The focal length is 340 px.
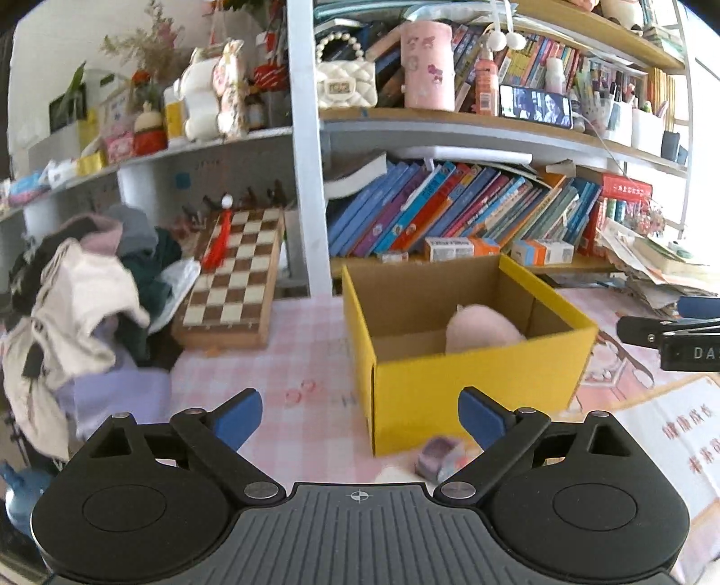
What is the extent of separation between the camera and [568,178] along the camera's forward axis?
620 mm

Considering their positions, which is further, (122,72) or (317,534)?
(122,72)

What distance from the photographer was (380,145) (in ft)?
2.401

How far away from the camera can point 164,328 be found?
0.446m

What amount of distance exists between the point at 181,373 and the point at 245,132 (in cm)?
42.4

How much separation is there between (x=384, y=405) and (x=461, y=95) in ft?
1.906

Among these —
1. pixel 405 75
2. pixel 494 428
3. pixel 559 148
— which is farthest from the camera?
pixel 559 148

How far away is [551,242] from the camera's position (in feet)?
2.121

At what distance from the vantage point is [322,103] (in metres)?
0.474

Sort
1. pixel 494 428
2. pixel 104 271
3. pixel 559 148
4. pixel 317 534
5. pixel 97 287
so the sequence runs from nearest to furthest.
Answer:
pixel 317 534 < pixel 494 428 < pixel 97 287 < pixel 104 271 < pixel 559 148

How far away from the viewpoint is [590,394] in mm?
354

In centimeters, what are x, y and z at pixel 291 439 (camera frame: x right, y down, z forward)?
(-7.4, 13.6, 33.1)

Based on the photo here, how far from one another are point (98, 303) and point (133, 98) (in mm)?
621

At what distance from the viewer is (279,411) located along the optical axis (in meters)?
0.367

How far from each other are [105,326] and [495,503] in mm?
480

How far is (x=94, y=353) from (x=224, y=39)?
68.6 centimetres

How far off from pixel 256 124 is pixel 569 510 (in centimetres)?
67.2

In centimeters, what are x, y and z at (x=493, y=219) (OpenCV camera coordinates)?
(27.6, -19.1, 65.0)

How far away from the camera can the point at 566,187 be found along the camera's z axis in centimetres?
61.6

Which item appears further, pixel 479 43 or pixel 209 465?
pixel 479 43

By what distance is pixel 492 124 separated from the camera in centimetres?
50.8

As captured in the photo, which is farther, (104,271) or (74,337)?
(104,271)

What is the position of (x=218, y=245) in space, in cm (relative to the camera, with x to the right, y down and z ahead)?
(-24.6, -11.1, 53.4)
